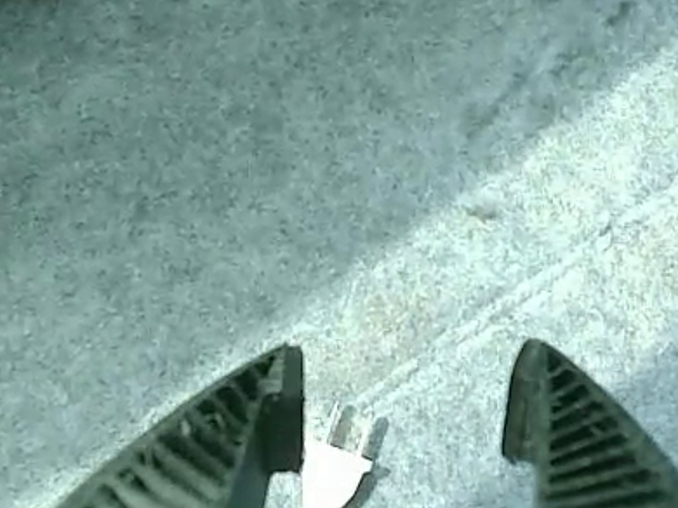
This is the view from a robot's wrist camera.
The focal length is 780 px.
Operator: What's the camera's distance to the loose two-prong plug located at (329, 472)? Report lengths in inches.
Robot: 10.5in
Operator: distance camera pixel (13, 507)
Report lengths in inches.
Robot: 10.5in
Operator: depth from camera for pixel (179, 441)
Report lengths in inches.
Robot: 4.1in
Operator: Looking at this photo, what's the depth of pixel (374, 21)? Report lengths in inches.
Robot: 12.5in
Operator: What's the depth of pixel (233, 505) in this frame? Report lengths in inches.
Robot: 3.9in
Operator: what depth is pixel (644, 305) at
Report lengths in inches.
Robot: 11.7in
